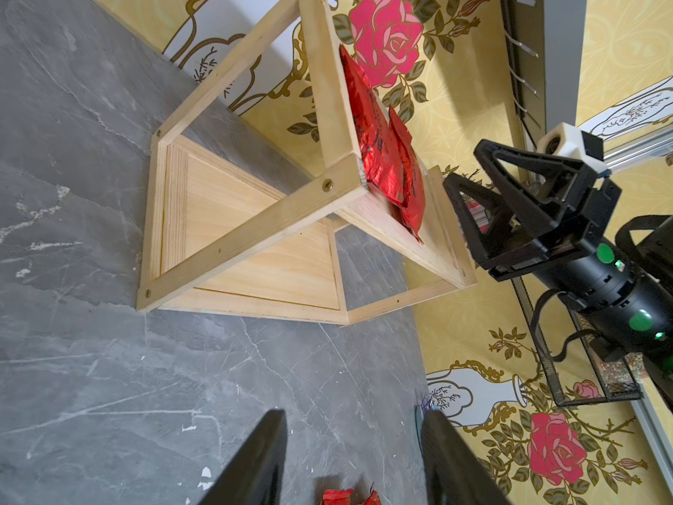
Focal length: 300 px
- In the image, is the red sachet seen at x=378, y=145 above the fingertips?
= yes
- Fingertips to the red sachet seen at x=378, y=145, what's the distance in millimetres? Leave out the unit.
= 139
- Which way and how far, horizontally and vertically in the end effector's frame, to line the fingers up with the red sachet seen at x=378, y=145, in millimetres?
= right: 17, up: 65
